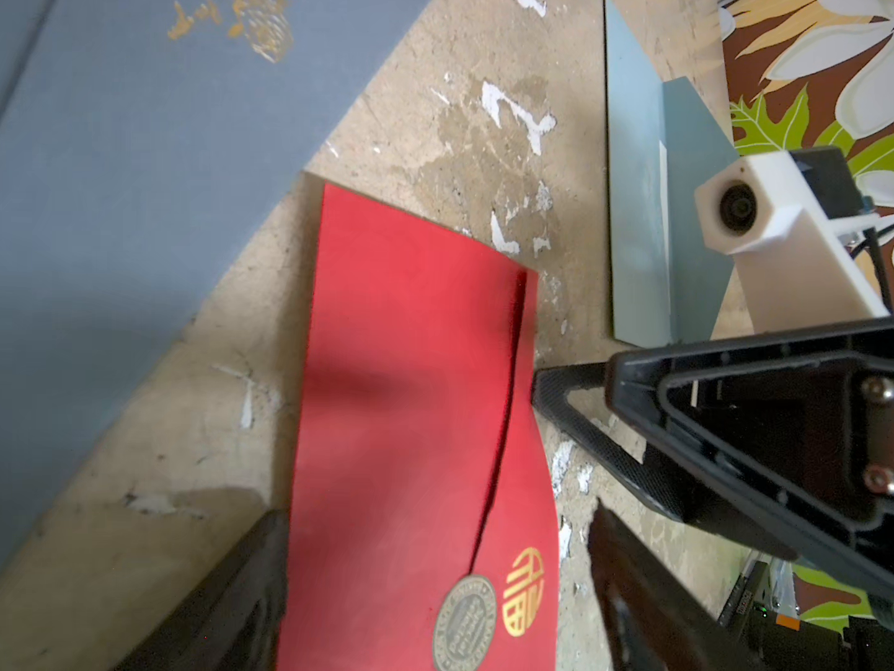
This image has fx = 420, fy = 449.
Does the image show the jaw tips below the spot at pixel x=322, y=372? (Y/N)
Y

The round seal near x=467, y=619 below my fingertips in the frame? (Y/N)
Y

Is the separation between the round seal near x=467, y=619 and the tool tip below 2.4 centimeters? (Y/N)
N

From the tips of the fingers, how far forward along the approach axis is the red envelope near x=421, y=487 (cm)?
2.4 centimeters

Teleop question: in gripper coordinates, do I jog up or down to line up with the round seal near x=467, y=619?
down

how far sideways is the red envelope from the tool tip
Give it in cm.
0.7 centimeters to the left

